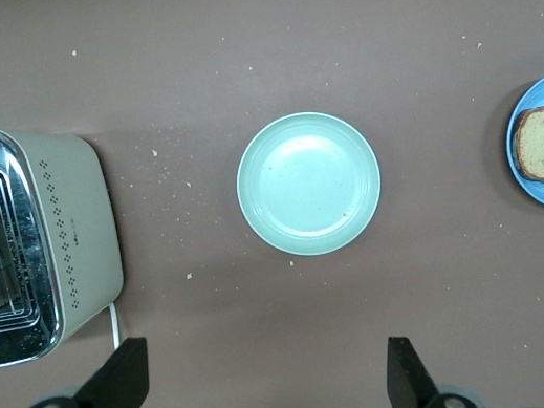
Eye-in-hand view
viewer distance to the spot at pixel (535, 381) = 23.9 inches
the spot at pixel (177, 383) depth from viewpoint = 24.8 inches
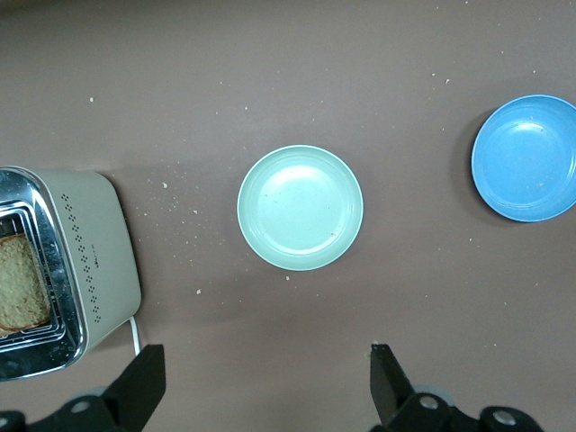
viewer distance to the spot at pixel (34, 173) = 15.8 inches
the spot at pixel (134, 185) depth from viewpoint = 22.4 inches
